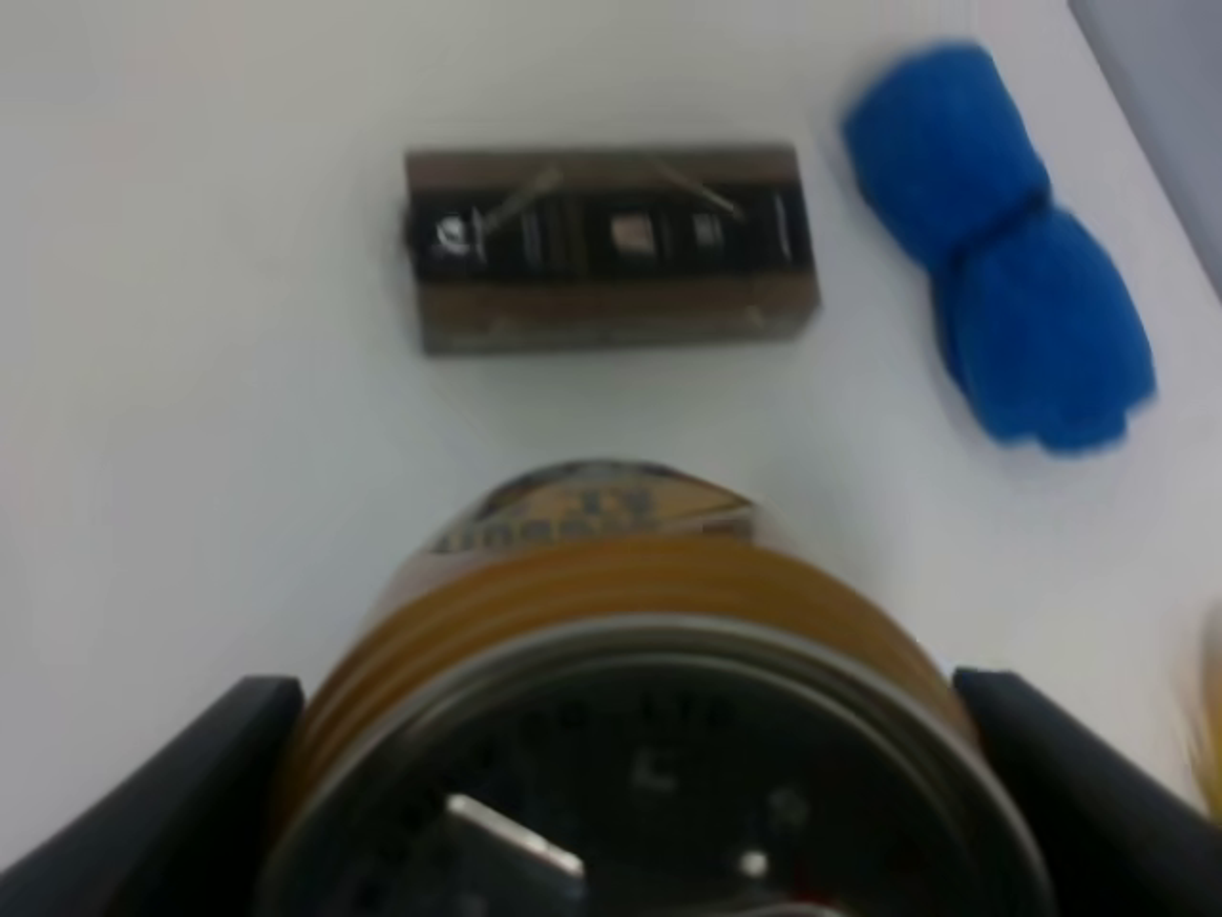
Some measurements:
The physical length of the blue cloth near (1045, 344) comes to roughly 16.4 cm.
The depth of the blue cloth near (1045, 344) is 42.9 cm.
